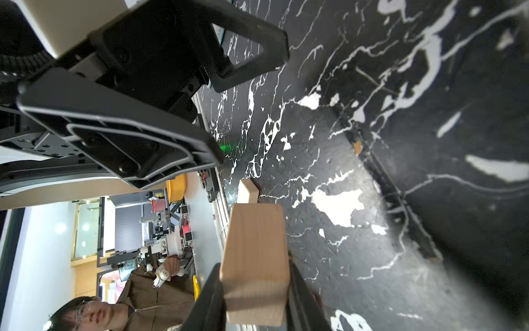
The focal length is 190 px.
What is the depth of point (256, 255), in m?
0.080
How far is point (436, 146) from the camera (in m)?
0.081
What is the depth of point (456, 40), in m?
0.073
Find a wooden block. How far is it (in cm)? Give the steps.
Pixel: (254, 267)
Edges: (222, 261), (288, 266)
Size in pixels = sqrt((288 - 222)^2 + (266 - 261)^2) = 66 px
Real size ≈ 2.8 cm
Distance from the camera = focal length * real size / size in pixels = 190 * 2.8 / 66 = 8.1 cm
